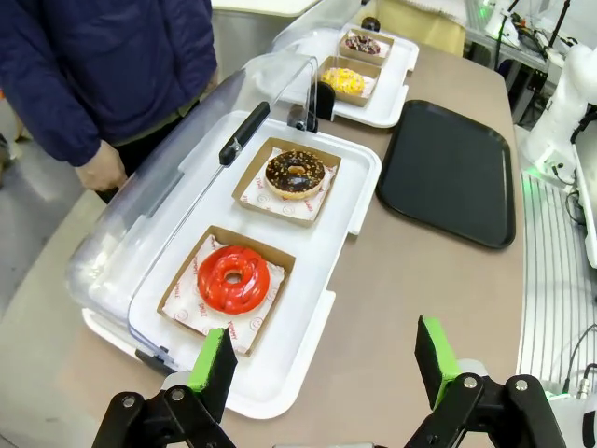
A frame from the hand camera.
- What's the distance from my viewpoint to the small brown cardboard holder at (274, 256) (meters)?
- 0.443m
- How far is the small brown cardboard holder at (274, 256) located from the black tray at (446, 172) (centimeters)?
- 37.2cm
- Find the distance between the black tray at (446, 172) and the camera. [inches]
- 23.3in
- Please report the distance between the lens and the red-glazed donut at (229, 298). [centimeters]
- 39.5cm
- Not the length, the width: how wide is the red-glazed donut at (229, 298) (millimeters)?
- 89mm
